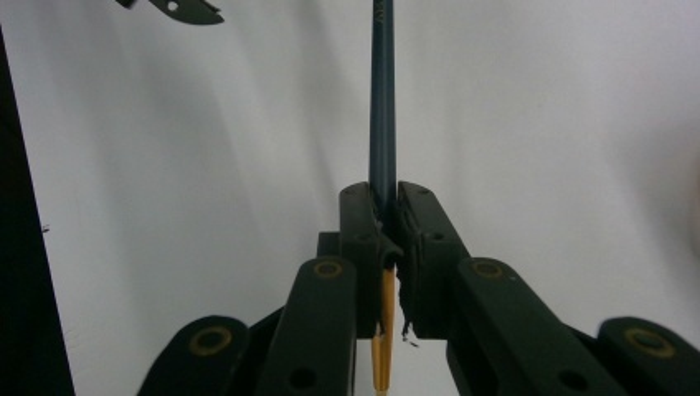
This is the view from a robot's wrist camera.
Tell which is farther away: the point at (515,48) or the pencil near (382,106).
the point at (515,48)
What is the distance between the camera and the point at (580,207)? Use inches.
Roughly 6.6 inches from the viewpoint.
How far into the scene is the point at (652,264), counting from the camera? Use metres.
0.165 metres.
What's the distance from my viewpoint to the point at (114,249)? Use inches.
6.4 inches from the camera.
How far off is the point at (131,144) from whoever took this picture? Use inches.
6.6 inches or so.
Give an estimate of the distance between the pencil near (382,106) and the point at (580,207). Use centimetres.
Straight line: 13.0 centimetres.
